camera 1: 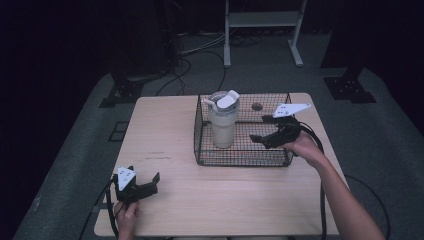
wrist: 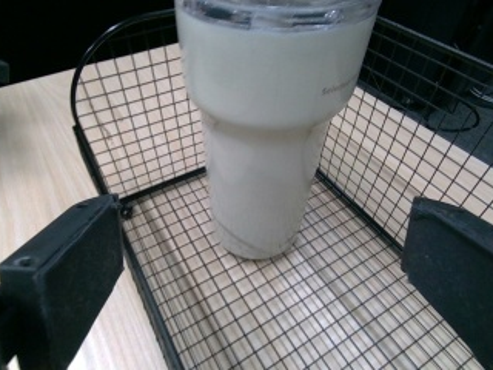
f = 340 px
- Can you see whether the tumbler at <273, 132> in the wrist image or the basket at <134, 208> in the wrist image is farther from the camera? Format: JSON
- {"estimate": "basket"}
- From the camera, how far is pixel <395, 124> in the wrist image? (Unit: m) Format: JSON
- {"estimate_m": 0.427}
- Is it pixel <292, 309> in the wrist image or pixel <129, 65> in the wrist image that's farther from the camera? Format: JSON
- {"estimate": "pixel <129, 65> in the wrist image"}
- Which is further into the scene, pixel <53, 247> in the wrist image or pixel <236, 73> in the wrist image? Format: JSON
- {"estimate": "pixel <236, 73> in the wrist image"}
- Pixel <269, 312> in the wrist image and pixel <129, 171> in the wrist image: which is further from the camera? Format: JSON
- {"estimate": "pixel <129, 171> in the wrist image"}
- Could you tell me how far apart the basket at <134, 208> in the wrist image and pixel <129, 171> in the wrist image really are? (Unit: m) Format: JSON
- {"estimate_m": 0.054}
